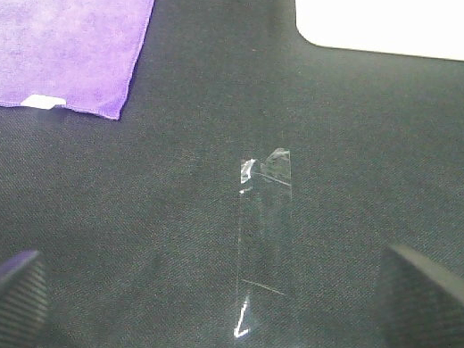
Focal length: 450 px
- Checking: how far is the cloth located at column 16, row 32 from my camera right now, in centimetres? Format: JSON
- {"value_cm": 46.9}
- Operator question: is the cloth located at column 16, row 32 to the gripper's left in this view? Format: JSON
- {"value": true}
